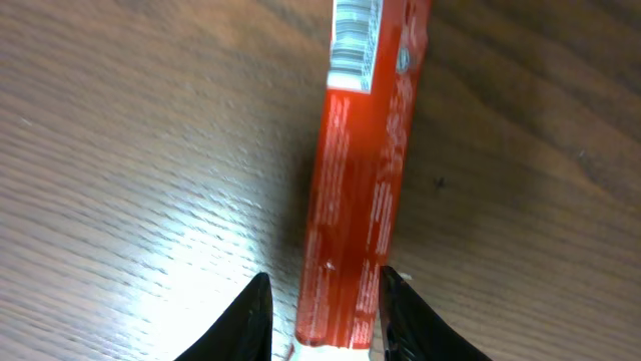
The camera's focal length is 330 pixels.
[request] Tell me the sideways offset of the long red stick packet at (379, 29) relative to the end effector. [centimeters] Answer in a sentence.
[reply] With respect to the gripper tips, the lateral displacement of the long red stick packet at (379, 29) is 1.7cm to the right.
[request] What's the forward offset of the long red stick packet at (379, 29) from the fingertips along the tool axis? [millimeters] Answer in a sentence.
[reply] Projected onto the approach axis, the distance from the fingertips to the long red stick packet at (379, 29) comes to 28mm.
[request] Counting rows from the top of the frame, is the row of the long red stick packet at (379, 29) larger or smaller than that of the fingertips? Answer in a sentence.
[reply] The row number is smaller for the long red stick packet at (379, 29).
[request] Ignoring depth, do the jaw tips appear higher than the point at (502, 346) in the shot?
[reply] Yes.
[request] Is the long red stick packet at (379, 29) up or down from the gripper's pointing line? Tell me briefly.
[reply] The gripper should go up.
